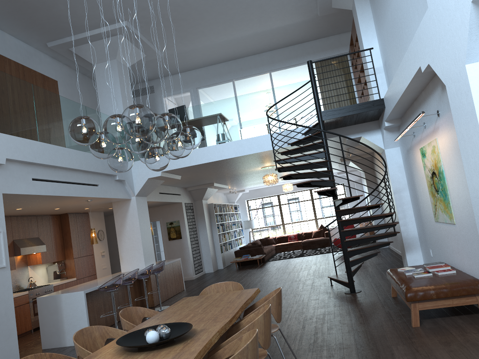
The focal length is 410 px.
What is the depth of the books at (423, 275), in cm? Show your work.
Opposite edges: (412, 275), (432, 273)
Actual size ≈ 26.4 cm
Apparent size = sqrt((432 - 412)^2 + (275 - 273)^2) = 20 px
Depth = focal length * actual size / apparent size = 410 * 26.4 / 20 = 541.2 cm
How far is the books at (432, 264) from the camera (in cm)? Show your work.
Opposite edges: (423, 266), (444, 262)
Actual size ≈ 31.4 cm
Apparent size = sqrt((444 - 423)^2 + (266 - 262)^2) = 21 px
Depth = focal length * actual size / apparent size = 410 * 31.4 / 21 = 613.0 cm
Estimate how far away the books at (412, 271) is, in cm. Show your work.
Opposite edges: (404, 273), (423, 269)
Actual size ≈ 26.6 cm
Apparent size = sqrt((423 - 404)^2 + (273 - 269)^2) = 19 px
Depth = focal length * actual size / apparent size = 410 * 26.6 / 19 = 574.0 cm
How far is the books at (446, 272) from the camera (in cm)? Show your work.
Opposite edges: (434, 273), (456, 271)
Actual size ≈ 29.2 cm
Apparent size = sqrt((456 - 434)^2 + (273 - 271)^2) = 22 px
Depth = focal length * actual size / apparent size = 410 * 29.2 / 22 = 544.2 cm
